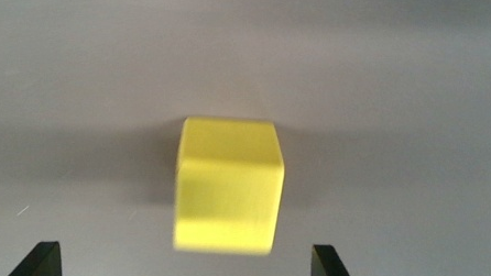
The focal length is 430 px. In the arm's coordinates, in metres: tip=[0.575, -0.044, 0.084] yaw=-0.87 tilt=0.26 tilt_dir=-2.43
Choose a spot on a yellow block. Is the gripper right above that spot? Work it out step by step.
Yellow block: at (229, 162)
Spot straight below the gripper: (194, 195)
Error right in the picture ≈ 0.016 m
Error up in the picture ≈ 0.015 m
Picture right, in the arm's axes = (cos(yaw), sin(yaw)) = (cos(-0.87), sin(-0.87)) = (0.645, -0.764)
Picture up, in the arm's axes = (-sin(yaw), cos(yaw)) = (0.764, 0.645)
Move = error right · picture right + error up · picture up = 0.016 · (0.645, -0.764) + 0.015 · (0.764, 0.645) = (0.022, -0.003) m
Target = tip + move = (0.575, -0.044) + (0.022, -0.003) = (0.597, -0.047) m
Distance to move = √(0.022² + (-0.003)²) = 0.022 m
Lined up (within 0.02 m)? 0.022 ≥ 0.02, so no
